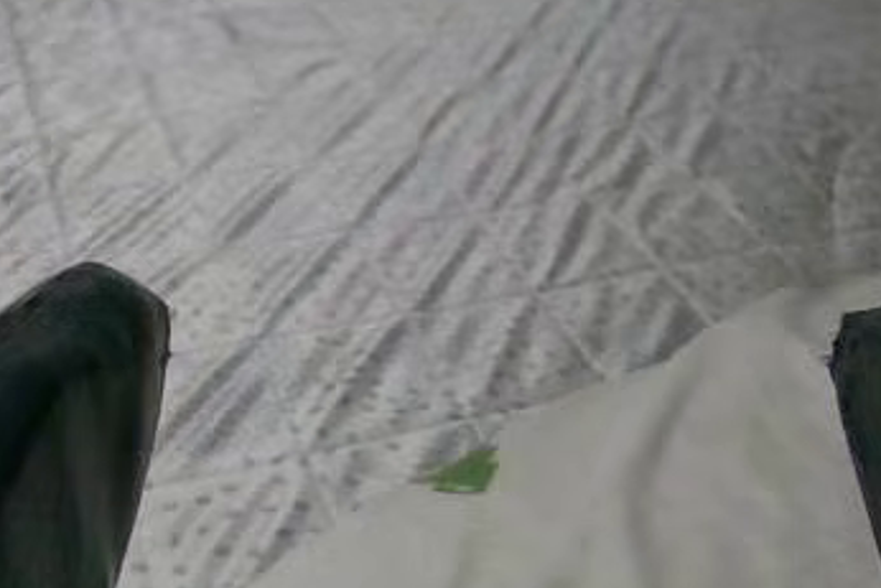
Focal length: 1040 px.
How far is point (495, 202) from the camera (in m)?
0.788
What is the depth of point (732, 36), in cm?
103.8
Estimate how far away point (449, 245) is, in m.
0.744
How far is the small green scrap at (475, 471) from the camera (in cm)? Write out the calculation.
Real size ~ 2.7 cm
Edges: (442, 490), (497, 459)
Size in pixels = sqrt((497 - 442)**2 + (490 - 459)**2) = 63 px
Distance from the camera = focal length * real size / size in pixels = 1040 * 2.7 / 63 = 44.6 cm
